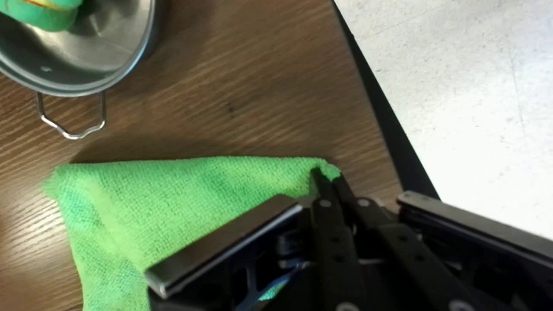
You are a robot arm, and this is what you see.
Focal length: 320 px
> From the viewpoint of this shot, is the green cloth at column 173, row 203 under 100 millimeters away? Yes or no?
no
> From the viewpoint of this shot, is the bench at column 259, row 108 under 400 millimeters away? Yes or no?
yes
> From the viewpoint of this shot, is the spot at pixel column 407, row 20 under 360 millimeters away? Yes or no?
no
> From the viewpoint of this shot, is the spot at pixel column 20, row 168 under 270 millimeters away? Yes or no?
yes
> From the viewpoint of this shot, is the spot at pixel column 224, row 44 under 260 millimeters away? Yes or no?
yes
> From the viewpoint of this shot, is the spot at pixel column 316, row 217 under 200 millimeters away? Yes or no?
yes
